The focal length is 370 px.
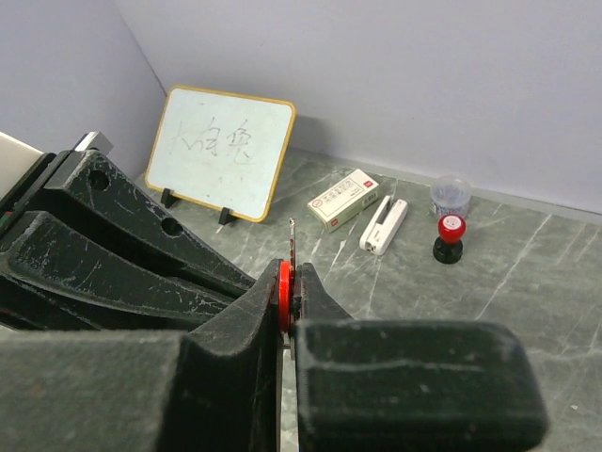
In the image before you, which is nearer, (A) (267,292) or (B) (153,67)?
(A) (267,292)

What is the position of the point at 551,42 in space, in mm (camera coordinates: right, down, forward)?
(278, -206, 417)

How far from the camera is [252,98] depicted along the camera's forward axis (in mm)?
657

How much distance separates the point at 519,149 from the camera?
0.544m

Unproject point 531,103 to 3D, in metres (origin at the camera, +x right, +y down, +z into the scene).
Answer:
(0.294, -0.158, 0.482)

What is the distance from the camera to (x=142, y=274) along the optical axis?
0.465ft

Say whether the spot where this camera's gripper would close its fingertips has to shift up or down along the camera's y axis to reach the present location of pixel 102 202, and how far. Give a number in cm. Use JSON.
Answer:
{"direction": "up", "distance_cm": 2.4}

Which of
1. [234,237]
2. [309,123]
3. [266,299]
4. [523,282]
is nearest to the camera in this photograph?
[266,299]

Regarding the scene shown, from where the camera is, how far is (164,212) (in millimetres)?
154

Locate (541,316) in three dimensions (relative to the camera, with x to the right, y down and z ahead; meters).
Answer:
(0.299, 0.120, 0.470)

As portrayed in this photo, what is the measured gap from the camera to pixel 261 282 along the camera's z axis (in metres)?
0.114

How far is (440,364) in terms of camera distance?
3.2 cm

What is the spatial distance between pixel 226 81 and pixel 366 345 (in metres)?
0.778

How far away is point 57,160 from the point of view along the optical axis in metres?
0.142

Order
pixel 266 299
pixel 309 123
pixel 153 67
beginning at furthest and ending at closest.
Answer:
pixel 153 67 > pixel 309 123 > pixel 266 299

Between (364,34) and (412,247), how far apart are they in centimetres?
31.8

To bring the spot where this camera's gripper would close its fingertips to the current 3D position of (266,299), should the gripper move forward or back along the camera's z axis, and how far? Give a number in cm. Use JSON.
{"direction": "back", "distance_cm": 5.1}

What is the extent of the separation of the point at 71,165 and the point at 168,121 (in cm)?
65.6

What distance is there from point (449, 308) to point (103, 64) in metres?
0.757

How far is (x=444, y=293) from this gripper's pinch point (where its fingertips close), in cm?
42.1

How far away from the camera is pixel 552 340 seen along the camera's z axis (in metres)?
0.450

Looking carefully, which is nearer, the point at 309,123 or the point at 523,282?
the point at 523,282

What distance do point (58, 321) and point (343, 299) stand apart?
43.4 centimetres

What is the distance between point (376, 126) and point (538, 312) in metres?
0.375

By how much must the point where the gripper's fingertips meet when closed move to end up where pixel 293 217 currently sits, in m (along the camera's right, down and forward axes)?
(-0.023, -0.028, 0.505)

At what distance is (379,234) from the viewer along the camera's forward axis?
1.843 feet
